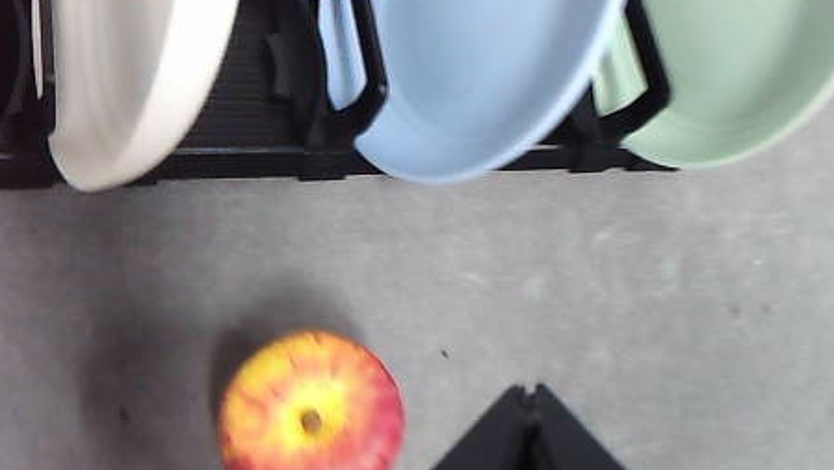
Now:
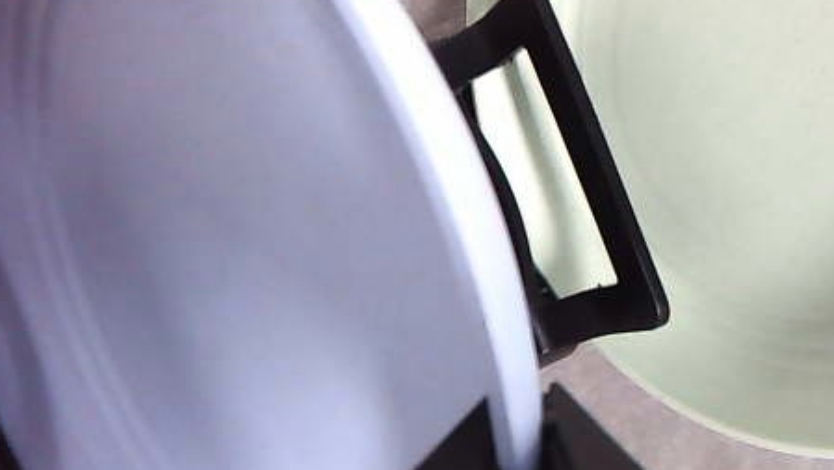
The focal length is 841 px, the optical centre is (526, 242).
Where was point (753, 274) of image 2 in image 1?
[728, 97]
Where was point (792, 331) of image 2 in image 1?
[747, 115]
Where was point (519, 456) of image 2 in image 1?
moved
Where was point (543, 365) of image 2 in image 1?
[599, 169]
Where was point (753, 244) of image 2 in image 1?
[729, 81]
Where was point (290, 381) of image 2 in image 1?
[520, 8]
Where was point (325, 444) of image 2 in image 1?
[532, 33]
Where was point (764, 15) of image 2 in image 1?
out of view
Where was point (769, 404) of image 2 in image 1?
[732, 147]
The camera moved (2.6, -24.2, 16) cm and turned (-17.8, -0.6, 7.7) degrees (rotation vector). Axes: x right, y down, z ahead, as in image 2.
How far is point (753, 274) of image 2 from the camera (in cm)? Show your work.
Same point in image 1: (728, 97)
Lens distortion: small
Corrected for the turn = (728, 97) rotated by (17.8, 0.6, -7.7) degrees = (719, -229)
Parallax in y = -229 - 274 = -503 px
Pixels from centre = -229 - 242 = -471 px
Depth = (focal length * move down - pixels from centre * move ahead) / parallax = (841 * (-24.2) - (-471) * 16) / (-503) = (-20352.2 - (-7536)) / (-503) = -12816.2 / (-503) = 25.5 cm
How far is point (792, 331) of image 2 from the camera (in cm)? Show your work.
Same point in image 1: (747, 115)
Lens distortion: small
Corrected for the turn = (747, 115) rotated by (17.8, 0.6, -7.7) degrees = (741, -209)
Parallax in y = -209 - 331 = -540 px
Pixels from centre = -209 - 242 = -451 px
Depth = (focal length * move down - pixels from centre * move ahead) / parallax = (841 * (-24.2) - (-451) * 16) / (-540) = (-20352.2 - (-7216)) / (-540) = -13136.2 / (-540) = 24.3 cm
